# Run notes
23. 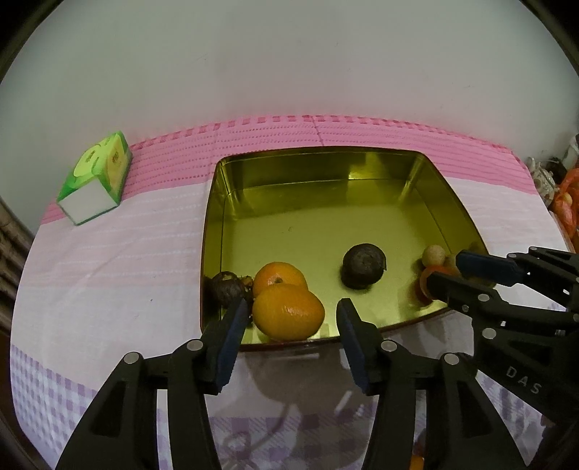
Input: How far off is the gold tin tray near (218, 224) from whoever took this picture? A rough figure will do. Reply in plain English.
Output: The gold tin tray near (218, 224) sits about 0.19 m away.
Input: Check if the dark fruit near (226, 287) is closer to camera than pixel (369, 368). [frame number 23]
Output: no
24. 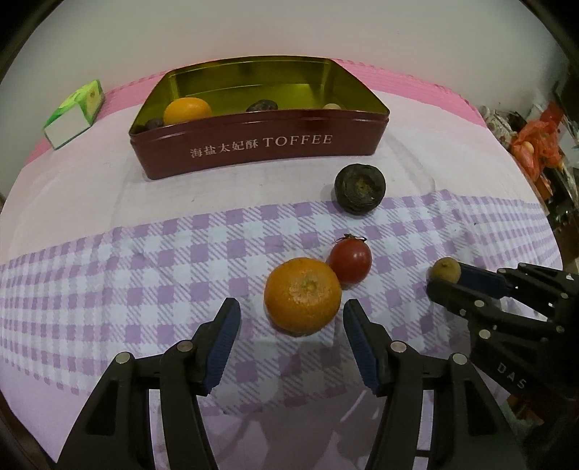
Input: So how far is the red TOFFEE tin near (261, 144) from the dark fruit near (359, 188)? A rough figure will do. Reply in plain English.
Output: ~0.09 m
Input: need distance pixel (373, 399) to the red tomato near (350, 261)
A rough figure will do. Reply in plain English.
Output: The distance is about 0.09 m.
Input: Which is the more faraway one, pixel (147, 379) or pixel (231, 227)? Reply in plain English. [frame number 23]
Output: It would be pixel (231, 227).
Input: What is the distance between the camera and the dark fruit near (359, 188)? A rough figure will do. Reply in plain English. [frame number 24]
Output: Somewhere near 0.16 m.
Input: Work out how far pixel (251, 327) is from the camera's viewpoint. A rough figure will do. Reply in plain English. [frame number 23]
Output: Its depth is about 0.16 m.
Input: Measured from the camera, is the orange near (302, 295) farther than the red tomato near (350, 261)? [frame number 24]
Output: no
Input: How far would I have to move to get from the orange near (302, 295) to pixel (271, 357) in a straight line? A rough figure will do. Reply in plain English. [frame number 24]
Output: That's roughly 0.05 m.
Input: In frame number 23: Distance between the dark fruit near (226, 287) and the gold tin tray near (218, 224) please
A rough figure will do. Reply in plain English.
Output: Around 0.07 m.
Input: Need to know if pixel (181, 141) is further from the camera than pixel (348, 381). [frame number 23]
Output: yes
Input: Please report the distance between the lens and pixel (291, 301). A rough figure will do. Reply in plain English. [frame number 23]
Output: Roughly 0.11 m from the viewpoint.
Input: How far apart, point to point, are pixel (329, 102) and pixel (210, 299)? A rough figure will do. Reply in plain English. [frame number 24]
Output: It's about 0.28 m.
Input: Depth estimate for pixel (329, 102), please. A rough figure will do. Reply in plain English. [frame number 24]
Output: It's about 0.26 m away.
